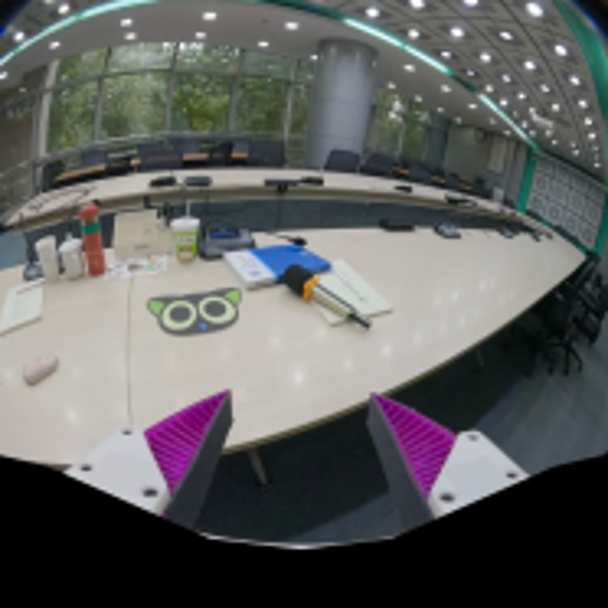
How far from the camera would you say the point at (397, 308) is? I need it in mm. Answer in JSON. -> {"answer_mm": 799}
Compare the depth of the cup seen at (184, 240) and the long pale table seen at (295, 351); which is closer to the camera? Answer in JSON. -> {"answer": "long pale table"}
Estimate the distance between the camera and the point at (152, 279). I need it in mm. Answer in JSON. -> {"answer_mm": 751}
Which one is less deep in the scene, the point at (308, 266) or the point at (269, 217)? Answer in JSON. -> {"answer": "point at (308, 266)"}
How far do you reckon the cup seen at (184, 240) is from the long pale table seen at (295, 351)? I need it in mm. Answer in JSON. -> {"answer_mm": 486}
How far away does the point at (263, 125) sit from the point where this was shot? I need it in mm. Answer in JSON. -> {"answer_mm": 5094}
